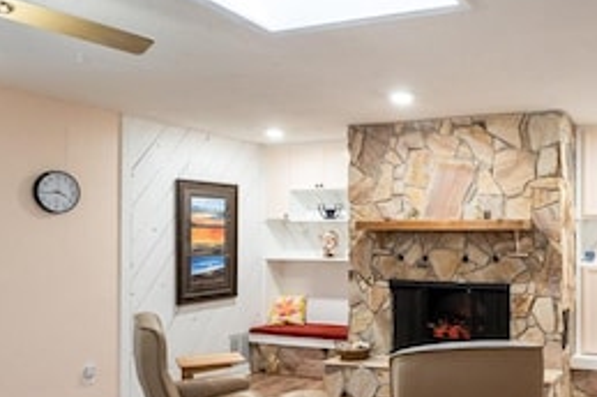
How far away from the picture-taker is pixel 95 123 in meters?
5.38

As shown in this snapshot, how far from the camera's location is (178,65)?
3.87 metres

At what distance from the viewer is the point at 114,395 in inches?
208

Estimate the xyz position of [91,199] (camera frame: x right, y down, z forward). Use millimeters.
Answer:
(-1539, 50, 5332)

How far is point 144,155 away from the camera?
5748 mm

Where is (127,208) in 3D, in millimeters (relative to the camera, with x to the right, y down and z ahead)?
(-1340, 129, 5594)

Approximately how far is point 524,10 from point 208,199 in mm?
4394

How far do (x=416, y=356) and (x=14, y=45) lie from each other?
286cm

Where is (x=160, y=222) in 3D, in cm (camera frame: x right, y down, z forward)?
(-115, 26, 588)

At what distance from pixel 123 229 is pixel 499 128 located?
3354 millimetres

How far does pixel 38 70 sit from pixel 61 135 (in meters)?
0.92

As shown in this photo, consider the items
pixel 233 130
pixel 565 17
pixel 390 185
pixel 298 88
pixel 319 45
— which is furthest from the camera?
pixel 233 130

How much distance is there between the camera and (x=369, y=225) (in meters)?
4.96

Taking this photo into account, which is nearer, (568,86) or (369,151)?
(568,86)

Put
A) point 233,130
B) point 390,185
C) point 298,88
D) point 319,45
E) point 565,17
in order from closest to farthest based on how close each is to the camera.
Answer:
point 565,17
point 319,45
point 298,88
point 390,185
point 233,130

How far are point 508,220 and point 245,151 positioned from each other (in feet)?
11.0

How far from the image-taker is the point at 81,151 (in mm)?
5271

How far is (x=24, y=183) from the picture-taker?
4.89 meters

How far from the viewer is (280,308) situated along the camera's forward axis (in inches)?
263

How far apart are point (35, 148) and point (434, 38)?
129 inches

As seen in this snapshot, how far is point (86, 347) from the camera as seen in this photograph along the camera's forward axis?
5174 mm

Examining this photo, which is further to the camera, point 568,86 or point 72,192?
point 72,192
